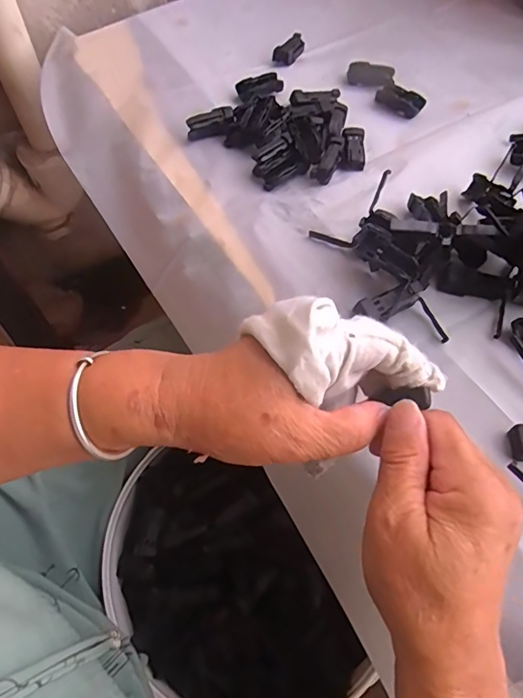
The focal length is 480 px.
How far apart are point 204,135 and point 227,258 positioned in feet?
0.48

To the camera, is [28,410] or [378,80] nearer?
[28,410]

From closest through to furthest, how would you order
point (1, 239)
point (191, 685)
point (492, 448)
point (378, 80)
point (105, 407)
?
point (105, 407), point (492, 448), point (191, 685), point (378, 80), point (1, 239)

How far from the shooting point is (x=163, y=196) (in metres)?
0.43

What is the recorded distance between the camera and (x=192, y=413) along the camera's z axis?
216 mm

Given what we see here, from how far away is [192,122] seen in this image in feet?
1.45

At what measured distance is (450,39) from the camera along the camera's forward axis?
1.738ft

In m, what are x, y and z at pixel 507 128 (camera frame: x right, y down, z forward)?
(0.228, -0.205, 0.444)

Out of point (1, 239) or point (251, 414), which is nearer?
point (251, 414)

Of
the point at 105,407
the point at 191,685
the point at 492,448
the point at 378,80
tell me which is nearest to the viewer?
the point at 105,407

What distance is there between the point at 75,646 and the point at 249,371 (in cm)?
17.2

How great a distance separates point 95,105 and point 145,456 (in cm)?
36.0

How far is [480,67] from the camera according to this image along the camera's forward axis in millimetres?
507

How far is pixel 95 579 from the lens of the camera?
44.0cm

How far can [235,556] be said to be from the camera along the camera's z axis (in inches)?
17.20

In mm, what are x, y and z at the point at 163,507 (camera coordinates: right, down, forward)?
(-94, 152, 461)

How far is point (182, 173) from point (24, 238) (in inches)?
19.57

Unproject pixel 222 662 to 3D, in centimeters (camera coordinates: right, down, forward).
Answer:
(-3.4, 27.7, 42.4)

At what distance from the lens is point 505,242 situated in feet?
1.08

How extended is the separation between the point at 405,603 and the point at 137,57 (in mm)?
554

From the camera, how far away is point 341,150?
16.57 inches

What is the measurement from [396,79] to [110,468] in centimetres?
48.5
